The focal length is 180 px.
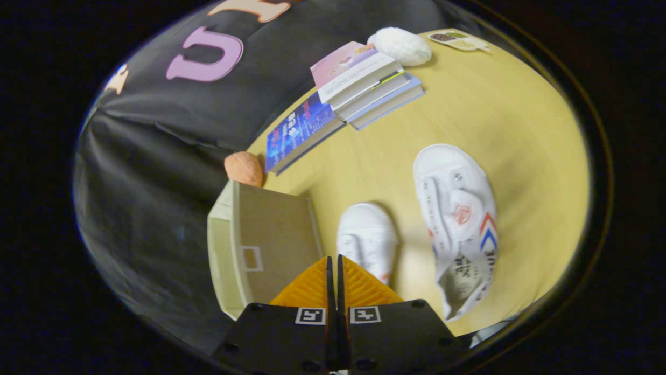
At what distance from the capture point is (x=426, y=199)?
180 millimetres

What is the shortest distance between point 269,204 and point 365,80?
0.956 feet

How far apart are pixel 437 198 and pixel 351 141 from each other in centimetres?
22.3

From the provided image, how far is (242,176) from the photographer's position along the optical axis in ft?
1.651

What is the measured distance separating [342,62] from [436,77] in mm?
207

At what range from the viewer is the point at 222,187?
750 millimetres

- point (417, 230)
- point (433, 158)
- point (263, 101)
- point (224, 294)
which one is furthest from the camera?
point (263, 101)

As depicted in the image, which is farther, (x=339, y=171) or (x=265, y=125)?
(x=265, y=125)

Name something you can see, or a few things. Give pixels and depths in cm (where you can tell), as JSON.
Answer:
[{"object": "blue book", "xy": [302, 129], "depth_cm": 40.6}, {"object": "cardboard storage box", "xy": [267, 234], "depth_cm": 25.1}, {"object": "yellow table", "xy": [504, 121]}, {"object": "white plush ball", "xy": [401, 46]}, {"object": "orange ball", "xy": [244, 168], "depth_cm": 50.4}, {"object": "sticker card", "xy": [458, 40]}]

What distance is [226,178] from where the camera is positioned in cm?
78.4

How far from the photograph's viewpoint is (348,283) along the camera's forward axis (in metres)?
0.097

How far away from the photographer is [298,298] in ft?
0.265

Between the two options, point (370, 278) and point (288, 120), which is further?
point (288, 120)

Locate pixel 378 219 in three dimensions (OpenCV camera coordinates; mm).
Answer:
(60, 48, 224)

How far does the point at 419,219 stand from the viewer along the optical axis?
0.226m

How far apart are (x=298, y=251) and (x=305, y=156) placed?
259mm

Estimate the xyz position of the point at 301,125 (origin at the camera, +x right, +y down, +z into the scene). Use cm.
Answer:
(-8.0, -17.8, 41.6)

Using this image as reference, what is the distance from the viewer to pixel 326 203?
348mm
